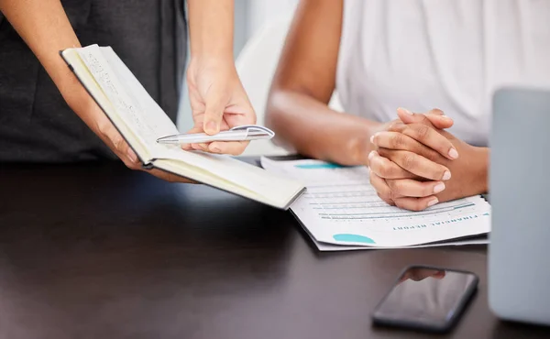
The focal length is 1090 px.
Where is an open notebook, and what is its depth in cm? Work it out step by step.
Position in the image: (158, 125)
Edges: (60, 52), (284, 208)
Span in pixels = sqrt((284 - 60)^2 + (208 - 52)^2) = 273 px
Actual span: about 28.6 cm
Distance = focal length * actual span / span in pixels = 1090 * 28.6 / 273 = 114.2 cm
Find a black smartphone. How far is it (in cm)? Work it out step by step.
Position in the image: (426, 299)
Edges: (372, 315), (478, 282)
Span in pixels = sqrt((478 - 372)^2 + (315 - 282)^2) = 111 px
Actual span: about 9.4 cm
Distance = focal length * actual span / span in pixels = 1090 * 9.4 / 111 = 92.3 cm
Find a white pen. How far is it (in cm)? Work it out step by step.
Position in the image: (222, 136)
Edges: (157, 141), (273, 132)
Span in pixels = sqrt((273 - 157)^2 + (141 - 132)^2) = 116 px
Actual span: about 12.6 cm
Distance = focal length * actual span / span in pixels = 1090 * 12.6 / 116 = 118.4 cm
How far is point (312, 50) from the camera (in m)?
1.69
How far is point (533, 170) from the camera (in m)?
0.85
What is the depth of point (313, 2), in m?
1.68
